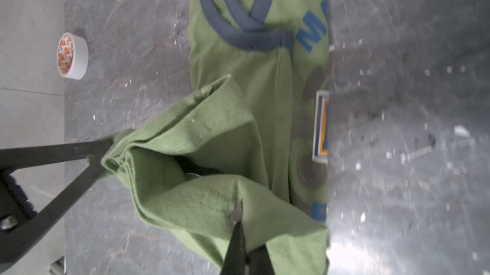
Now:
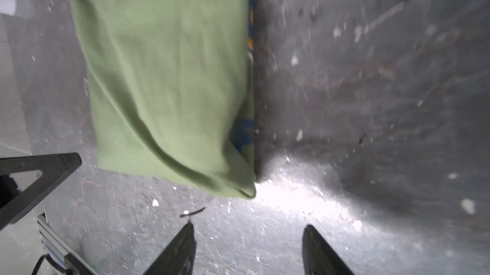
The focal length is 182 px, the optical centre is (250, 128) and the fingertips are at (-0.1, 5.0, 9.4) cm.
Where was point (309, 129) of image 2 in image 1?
[370, 213]
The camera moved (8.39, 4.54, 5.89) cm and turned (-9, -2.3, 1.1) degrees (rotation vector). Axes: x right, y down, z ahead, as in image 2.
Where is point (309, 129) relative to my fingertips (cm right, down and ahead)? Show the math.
Same point in image 1: (370, 213)
Lens distortion: small
With the camera's turn undone = (370, 213) rotated by (9, 2.3, -1.1) degrees = (375, 180)
Disparity in x = 375 - 309 = 66 px
Pixels from centre = 375 - 250 = 125 px
Depth = (focal length × move right - pixels from centre × move ahead) / disparity = (182 × 8.39 - 125 × 5.89) / 66 = (1526.98 - 736.25) / 66 = 790.73 / 66 = 12.0 cm
Right of the camera = (x - centre x) × depth / focal length = (309 - 250) × 12.0 / 182 = 3.9 cm
Down from the camera = (y - centre y) × depth / focal length = (129 - 128) × 12.0 / 182 = 0.1 cm
Offset = (right, down, depth) - fingertips = (3.9, 0.1, 12.0) - (-0.1, 5.0, 9.4) = (4.0, -4.9, 2.6) cm
Would the fingertips close on that exact spot? no
